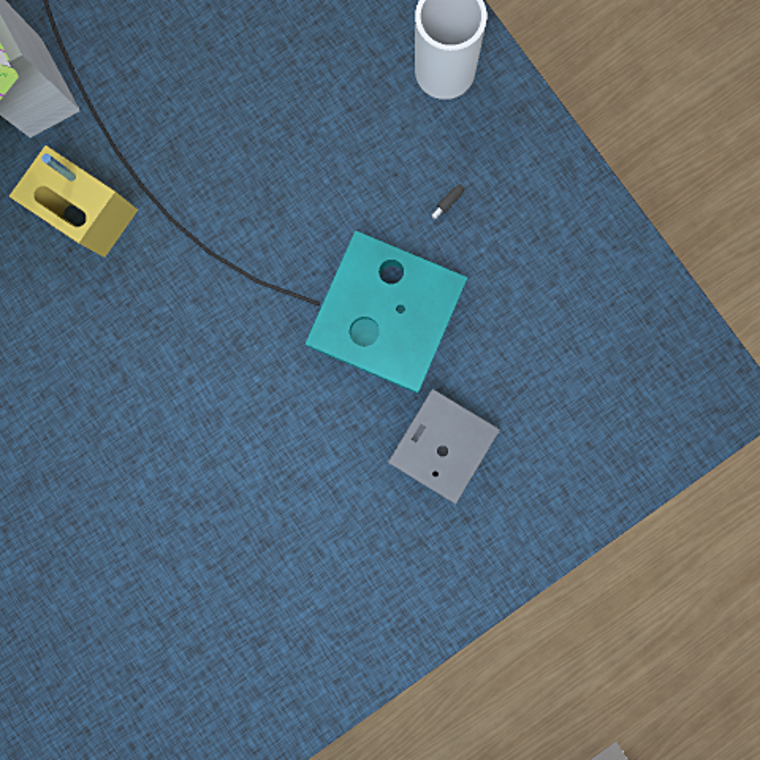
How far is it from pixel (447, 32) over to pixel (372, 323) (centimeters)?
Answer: About 27.0cm.
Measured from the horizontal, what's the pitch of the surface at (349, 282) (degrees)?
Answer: About 0°.
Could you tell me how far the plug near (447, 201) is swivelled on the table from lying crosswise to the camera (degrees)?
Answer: About 47°.
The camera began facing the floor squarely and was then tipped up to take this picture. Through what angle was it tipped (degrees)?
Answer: About 5°.
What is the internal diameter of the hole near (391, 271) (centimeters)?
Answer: About 2.2cm.
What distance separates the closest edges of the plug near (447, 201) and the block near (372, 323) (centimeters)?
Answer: About 4.1cm.
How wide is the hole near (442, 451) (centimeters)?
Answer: About 1.0cm.
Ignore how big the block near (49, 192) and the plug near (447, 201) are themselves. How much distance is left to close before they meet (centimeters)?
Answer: About 26.7cm.
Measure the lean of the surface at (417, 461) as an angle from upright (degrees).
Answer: About 90°.
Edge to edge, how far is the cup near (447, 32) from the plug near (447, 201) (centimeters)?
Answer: About 8.3cm.
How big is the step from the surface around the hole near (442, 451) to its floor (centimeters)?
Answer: About 1.6cm.
